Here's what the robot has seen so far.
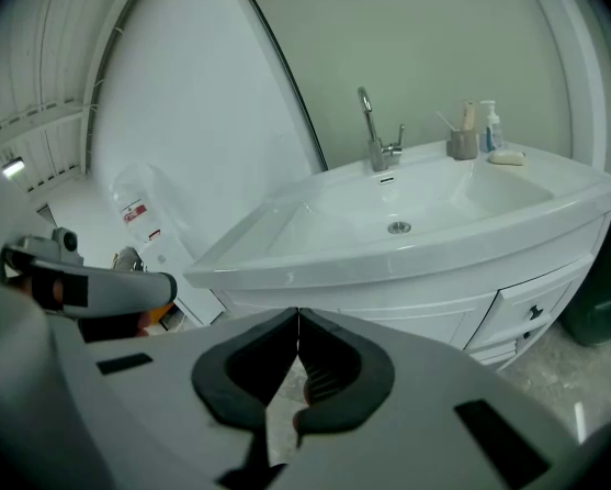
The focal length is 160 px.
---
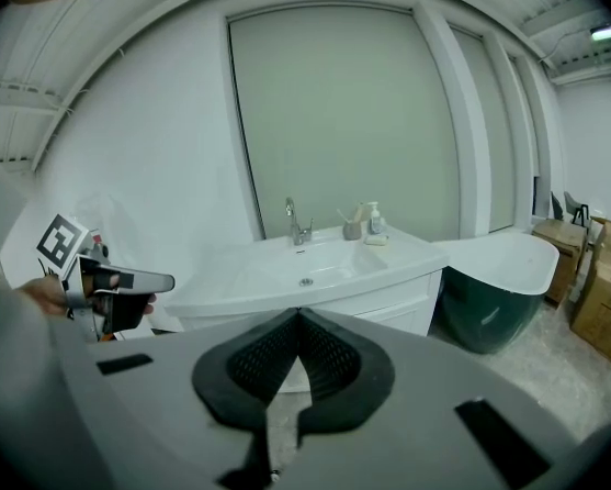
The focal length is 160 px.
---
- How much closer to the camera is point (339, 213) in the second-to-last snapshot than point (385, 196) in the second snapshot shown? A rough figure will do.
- 0.45 metres
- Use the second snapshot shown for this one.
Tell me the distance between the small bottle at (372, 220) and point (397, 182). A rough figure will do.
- 0.43 metres
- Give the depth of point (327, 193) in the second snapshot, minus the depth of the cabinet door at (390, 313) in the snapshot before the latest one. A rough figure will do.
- 0.72 metres
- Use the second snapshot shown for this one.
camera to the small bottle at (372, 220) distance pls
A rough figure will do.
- 0.82 metres
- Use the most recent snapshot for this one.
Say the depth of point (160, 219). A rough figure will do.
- 0.87 metres
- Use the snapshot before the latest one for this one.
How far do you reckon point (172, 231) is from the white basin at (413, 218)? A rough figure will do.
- 1.58 metres
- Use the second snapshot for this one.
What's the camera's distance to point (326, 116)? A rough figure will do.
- 0.84 metres
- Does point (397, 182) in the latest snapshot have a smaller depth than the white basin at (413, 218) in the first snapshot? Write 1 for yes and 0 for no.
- 0
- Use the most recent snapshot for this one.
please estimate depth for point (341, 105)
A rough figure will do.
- 0.81 metres
